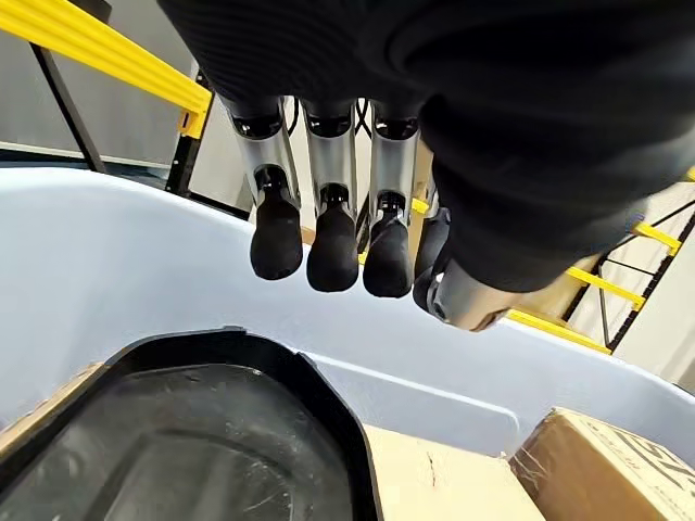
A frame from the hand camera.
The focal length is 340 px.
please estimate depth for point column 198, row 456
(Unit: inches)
About 5.7 in from the camera.
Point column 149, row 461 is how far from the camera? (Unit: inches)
Roughly 5.4 in.
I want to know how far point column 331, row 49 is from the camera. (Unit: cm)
Roughly 6.1 cm.
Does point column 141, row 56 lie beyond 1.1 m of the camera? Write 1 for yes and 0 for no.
0
